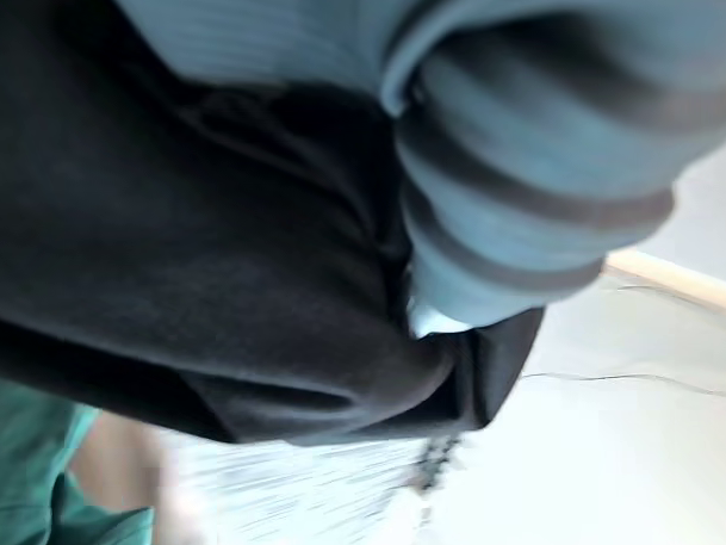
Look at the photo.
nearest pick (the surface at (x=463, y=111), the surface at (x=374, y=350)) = The surface at (x=463, y=111)
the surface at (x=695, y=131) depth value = 6.2 cm
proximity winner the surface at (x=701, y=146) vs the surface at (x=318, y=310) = The surface at (x=701, y=146)
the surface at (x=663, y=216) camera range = 7.7 cm
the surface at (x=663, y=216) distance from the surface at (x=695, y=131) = 2.2 cm
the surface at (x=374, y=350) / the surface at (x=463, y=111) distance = 6.4 cm
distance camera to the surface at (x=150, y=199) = 8.9 cm
